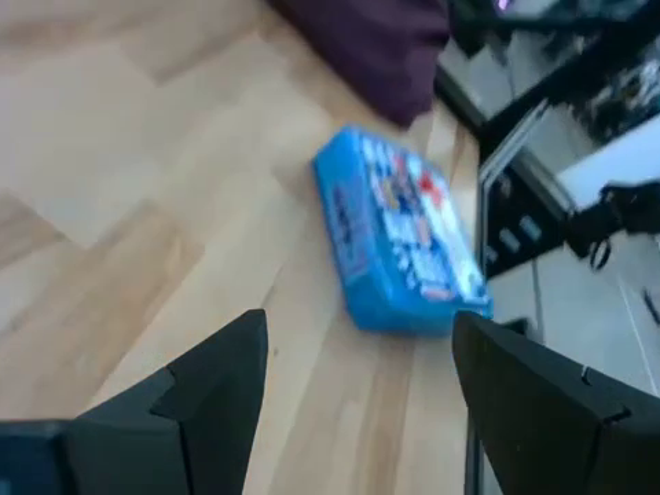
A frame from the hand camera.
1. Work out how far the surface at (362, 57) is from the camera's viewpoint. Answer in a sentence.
Measured from the camera, the surface at (362, 57) is 483 millimeters away.
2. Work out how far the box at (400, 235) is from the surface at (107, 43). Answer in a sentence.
The box at (400, 235) and the surface at (107, 43) are 237 millimeters apart.
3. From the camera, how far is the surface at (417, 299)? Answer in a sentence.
The surface at (417, 299) has a depth from the camera of 311 millimeters.
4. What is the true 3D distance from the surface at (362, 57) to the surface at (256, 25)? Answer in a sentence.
A straight line from the surface at (362, 57) to the surface at (256, 25) would be 119 millimeters long.
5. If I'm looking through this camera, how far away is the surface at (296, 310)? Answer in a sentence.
The distance between the lens and the surface at (296, 310) is 293 millimeters.
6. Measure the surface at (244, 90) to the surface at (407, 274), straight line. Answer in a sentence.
Going straight from the surface at (244, 90) to the surface at (407, 274) covers 202 millimeters.
